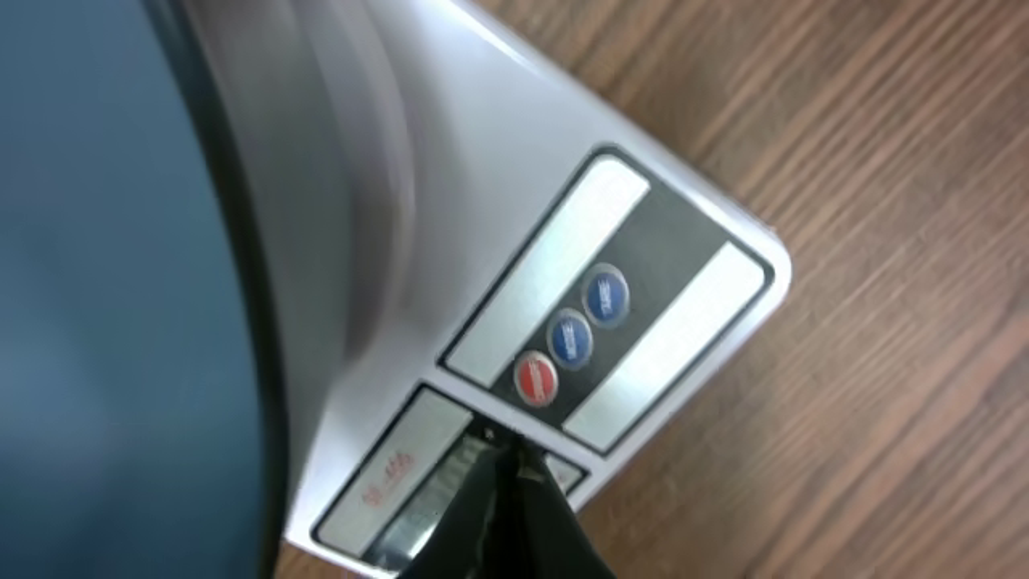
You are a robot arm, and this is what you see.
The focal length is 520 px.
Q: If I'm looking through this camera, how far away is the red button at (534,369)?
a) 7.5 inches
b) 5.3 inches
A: b
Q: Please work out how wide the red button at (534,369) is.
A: 0.4 inches
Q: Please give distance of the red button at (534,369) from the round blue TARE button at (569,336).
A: 0.5 inches
